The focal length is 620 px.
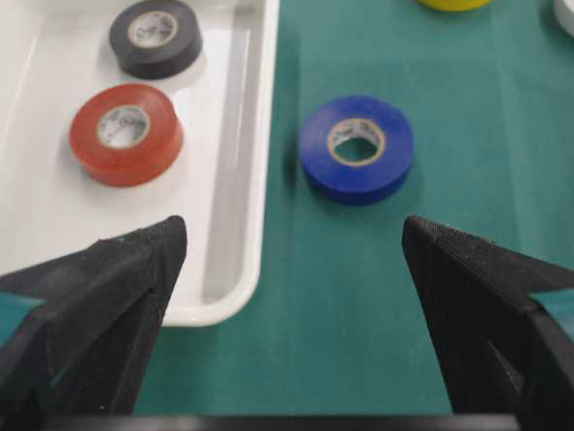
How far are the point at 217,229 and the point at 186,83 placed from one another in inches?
5.00

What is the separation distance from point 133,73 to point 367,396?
0.288 meters

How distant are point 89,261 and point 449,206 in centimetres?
30.7

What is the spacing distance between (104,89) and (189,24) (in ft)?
0.266

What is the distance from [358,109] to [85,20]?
24.7 cm

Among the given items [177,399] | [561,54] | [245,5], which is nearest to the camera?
[177,399]

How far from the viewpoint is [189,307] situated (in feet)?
1.095

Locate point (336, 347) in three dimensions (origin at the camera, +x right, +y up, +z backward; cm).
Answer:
(2.9, -7.7, -35.8)

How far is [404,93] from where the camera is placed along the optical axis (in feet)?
1.437

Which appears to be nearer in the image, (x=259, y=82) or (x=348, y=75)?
(x=259, y=82)

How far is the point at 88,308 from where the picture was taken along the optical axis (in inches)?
4.21

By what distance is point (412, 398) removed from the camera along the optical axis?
341 mm

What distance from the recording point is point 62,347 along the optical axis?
0.322 feet

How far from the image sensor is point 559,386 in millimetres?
88

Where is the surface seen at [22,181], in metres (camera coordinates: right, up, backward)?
(-0.186, 0.024, -0.432)

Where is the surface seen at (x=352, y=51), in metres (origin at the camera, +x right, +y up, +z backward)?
(0.049, 0.123, -0.460)

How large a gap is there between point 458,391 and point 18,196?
1.230 feet

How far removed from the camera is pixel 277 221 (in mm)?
399

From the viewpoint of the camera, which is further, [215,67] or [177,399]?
[215,67]

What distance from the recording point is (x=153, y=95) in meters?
0.426

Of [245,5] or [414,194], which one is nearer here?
[414,194]

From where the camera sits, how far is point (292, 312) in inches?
14.58

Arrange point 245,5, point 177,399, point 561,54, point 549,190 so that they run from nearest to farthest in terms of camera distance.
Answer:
point 177,399 → point 549,190 → point 561,54 → point 245,5
